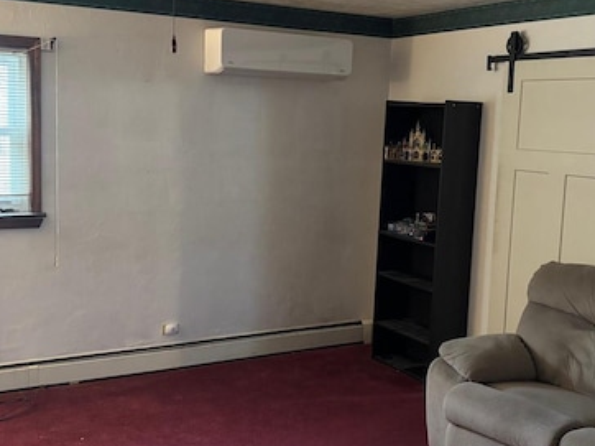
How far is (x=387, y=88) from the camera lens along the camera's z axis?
5684mm

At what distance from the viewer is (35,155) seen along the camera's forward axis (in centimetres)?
451

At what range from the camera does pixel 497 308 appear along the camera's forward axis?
4795mm

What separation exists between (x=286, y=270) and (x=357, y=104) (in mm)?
1277

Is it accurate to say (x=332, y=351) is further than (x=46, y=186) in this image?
Yes

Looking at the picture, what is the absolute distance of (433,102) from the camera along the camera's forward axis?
5.09 metres

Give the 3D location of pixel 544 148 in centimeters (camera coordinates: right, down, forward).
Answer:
(140, -42, 442)

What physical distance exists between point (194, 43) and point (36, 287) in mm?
1757

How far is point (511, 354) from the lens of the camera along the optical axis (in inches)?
149

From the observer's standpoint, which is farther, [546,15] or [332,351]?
[332,351]

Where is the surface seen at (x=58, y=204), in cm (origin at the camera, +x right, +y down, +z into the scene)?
(-140, -11, 463)

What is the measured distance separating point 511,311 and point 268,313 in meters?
1.67

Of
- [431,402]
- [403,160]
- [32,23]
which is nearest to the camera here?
[431,402]

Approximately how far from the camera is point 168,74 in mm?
4852

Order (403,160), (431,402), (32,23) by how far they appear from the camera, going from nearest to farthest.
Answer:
(431,402), (32,23), (403,160)

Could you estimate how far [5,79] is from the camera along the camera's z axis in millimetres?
4399

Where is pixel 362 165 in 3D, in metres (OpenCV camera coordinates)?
(0.47, -0.42, 5.68)

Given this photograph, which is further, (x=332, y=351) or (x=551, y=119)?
(x=332, y=351)

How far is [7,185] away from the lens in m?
4.49

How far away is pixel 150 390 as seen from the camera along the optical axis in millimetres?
4688

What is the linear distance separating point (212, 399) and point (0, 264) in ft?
4.70

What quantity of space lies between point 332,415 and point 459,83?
2240 millimetres

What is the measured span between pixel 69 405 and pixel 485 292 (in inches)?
100
